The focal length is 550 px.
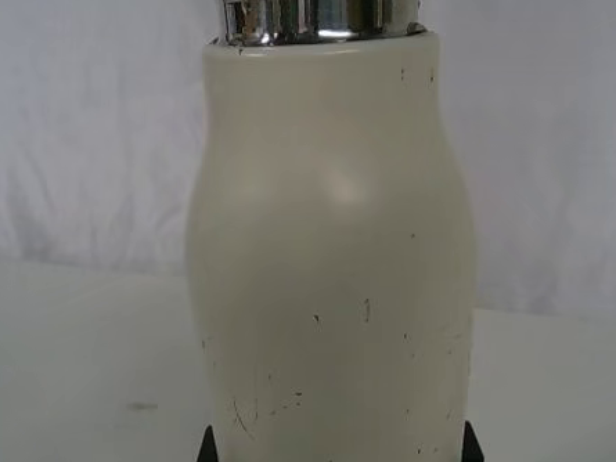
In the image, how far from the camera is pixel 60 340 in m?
0.402

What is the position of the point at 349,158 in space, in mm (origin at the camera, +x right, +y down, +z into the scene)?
(8, -14, 104)

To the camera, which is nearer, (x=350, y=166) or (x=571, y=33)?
(x=350, y=166)

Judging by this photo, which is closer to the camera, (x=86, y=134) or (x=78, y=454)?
(x=78, y=454)

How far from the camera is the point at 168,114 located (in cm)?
50.4

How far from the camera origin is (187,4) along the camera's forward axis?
459mm

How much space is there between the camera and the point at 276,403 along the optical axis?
0.119 metres

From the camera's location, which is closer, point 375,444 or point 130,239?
point 375,444

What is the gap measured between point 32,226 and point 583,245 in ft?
1.829

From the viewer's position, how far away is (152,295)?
46.2 centimetres

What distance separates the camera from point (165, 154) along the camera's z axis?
522mm

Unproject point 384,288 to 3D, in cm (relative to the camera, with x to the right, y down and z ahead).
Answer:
(1.5, 1.2, 10.9)

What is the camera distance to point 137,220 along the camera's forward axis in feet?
1.851

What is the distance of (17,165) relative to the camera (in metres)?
0.588

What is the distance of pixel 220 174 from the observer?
4.42 inches

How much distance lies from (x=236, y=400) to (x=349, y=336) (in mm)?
34

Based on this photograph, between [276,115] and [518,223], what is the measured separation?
37.1 centimetres

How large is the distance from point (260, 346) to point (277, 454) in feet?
0.097

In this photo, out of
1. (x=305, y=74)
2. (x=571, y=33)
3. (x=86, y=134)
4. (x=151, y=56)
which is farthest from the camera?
(x=86, y=134)

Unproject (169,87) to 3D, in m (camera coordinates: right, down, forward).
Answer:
(-0.123, -0.127, 0.493)

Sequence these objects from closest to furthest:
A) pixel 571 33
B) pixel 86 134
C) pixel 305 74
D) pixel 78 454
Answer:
pixel 305 74, pixel 78 454, pixel 571 33, pixel 86 134

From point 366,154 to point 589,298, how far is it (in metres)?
0.401

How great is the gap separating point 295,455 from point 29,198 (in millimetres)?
570
